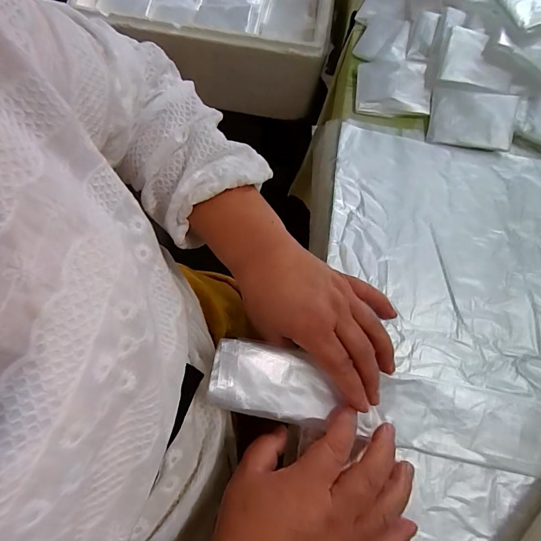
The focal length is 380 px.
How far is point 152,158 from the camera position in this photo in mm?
317

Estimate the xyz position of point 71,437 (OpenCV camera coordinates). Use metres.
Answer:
(-0.106, 0.088, 0.200)

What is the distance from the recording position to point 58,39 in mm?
225

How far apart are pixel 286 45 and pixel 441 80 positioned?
0.766ft

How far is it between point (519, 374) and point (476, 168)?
0.711ft

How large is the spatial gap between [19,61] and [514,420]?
456 mm

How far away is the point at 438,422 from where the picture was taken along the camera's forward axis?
359 millimetres

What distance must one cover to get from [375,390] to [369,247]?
0.141 meters

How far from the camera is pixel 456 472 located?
356mm

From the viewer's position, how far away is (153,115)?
0.308m

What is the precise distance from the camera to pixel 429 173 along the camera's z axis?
1.444 ft

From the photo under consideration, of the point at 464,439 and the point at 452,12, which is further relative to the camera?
the point at 452,12

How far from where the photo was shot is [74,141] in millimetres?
225

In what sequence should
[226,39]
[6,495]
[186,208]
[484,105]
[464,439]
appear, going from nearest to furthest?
1. [6,495]
2. [186,208]
3. [464,439]
4. [484,105]
5. [226,39]

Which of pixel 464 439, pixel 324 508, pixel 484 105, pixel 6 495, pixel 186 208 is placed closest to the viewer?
pixel 6 495

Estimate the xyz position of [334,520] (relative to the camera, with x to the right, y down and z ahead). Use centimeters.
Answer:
(4.3, 17.4, 29.0)

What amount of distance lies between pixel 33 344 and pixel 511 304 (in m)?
0.415

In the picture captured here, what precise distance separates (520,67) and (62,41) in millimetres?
482

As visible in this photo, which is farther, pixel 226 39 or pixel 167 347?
pixel 226 39

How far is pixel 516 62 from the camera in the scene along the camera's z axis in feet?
1.461

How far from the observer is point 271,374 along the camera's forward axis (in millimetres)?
340

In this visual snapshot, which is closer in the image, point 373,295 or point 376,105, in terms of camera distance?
point 373,295

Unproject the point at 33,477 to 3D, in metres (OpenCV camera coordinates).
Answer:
(-0.116, 0.100, 0.182)
